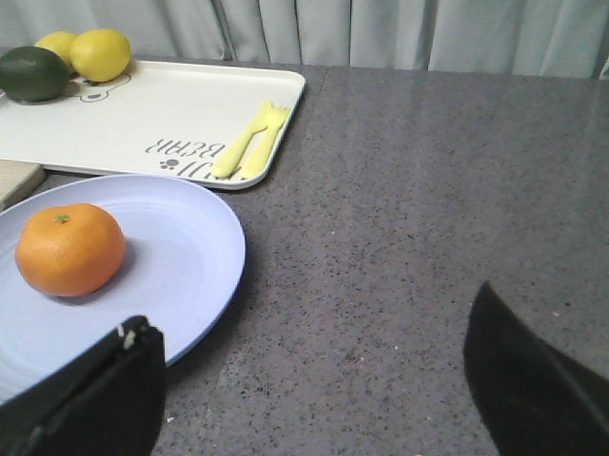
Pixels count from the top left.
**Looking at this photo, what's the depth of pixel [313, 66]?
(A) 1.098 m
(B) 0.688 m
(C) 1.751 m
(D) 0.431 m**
B

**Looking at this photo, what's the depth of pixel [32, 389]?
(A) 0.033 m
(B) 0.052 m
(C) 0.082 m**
C

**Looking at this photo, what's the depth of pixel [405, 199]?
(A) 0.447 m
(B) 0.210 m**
A

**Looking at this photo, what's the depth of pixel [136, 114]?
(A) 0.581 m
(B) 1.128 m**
A

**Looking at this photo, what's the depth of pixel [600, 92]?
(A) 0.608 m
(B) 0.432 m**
A

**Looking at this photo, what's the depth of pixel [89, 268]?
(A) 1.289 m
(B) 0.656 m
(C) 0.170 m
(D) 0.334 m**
D

